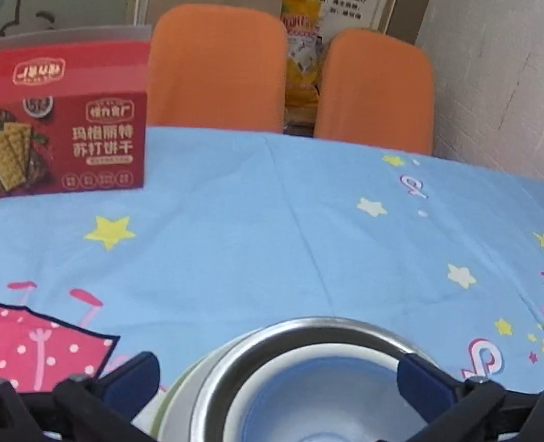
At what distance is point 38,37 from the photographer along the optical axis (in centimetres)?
32.5

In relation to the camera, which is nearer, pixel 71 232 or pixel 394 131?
pixel 71 232

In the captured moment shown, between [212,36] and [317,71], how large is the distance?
0.553 meters

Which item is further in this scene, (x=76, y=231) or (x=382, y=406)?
(x=76, y=231)

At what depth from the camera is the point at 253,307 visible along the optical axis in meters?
0.295

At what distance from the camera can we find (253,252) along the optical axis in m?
0.347

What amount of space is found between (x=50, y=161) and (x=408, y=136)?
0.982 meters

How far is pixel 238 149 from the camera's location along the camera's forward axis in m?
0.507

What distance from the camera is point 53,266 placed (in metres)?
0.287

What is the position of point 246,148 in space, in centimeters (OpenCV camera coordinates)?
(-3.5, -9.9, 51.4)

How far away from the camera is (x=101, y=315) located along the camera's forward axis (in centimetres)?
25.9

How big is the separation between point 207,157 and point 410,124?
31.22 inches

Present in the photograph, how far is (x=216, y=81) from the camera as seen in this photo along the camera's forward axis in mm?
897

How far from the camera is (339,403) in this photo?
7.67 inches

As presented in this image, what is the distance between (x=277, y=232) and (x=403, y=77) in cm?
85.9

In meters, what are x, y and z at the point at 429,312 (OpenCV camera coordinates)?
(0.146, 0.082, 0.326)

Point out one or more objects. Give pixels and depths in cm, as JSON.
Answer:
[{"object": "blue cartoon-print tablecloth", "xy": [253, 231], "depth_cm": 37.4}, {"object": "red cracker box", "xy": [48, 139], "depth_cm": 33.1}]

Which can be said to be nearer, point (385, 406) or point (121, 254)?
point (385, 406)
